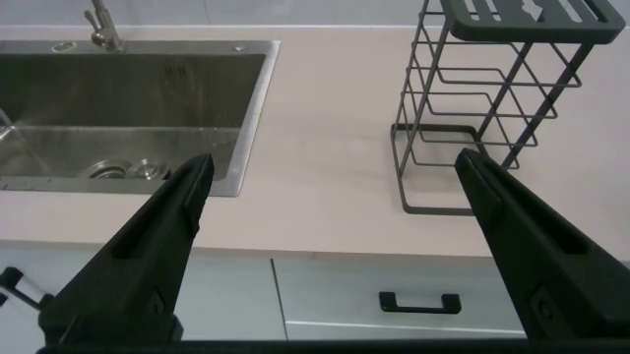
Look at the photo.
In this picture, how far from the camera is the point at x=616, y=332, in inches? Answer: Looks like 2.5 inches.
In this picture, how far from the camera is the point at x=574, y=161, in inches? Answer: Looks like 15.2 inches.
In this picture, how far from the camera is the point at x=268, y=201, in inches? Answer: Looks like 13.7 inches.
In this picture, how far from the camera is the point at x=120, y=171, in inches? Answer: Looks like 24.6 inches.
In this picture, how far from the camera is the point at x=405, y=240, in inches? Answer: Looks like 12.2 inches.
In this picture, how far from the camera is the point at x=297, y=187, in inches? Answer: Looks like 14.3 inches.
